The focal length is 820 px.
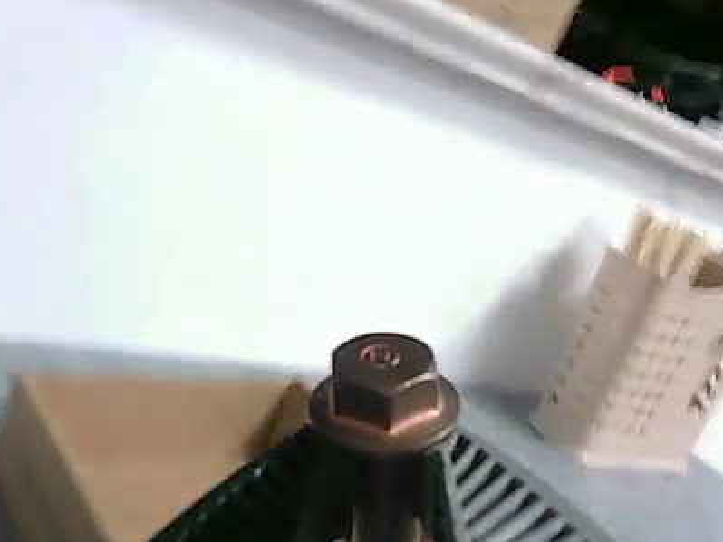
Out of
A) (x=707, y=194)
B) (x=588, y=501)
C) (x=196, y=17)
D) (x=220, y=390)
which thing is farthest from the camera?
(x=707, y=194)

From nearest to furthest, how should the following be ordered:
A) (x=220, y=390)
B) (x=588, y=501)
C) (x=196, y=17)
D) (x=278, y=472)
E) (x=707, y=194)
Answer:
1. (x=278, y=472)
2. (x=220, y=390)
3. (x=196, y=17)
4. (x=588, y=501)
5. (x=707, y=194)

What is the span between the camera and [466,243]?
65.9 centimetres

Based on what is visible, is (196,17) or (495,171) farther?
(495,171)

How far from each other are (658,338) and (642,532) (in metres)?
0.15

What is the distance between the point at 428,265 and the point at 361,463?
538 mm

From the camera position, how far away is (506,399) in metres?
0.74

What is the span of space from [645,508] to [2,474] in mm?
457

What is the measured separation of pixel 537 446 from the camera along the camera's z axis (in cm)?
65.2

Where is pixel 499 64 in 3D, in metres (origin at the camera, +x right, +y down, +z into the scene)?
(0.101, -0.150, 0.597)

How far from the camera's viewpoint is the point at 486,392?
73.7cm

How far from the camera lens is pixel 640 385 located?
648 millimetres

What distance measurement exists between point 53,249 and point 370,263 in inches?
8.82

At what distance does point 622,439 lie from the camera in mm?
663

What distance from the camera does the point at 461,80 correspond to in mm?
603

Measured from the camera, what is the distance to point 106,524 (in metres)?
0.29

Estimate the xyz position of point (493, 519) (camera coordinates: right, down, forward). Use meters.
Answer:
(0.016, 0.030, 0.098)

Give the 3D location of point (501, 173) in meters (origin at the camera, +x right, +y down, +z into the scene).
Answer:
(0.112, -0.078, 0.651)

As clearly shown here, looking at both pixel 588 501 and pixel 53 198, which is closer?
pixel 53 198

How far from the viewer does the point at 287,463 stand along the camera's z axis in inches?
4.54

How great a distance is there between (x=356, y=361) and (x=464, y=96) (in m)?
0.52

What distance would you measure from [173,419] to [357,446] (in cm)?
31.5

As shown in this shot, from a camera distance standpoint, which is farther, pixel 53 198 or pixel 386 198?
pixel 386 198
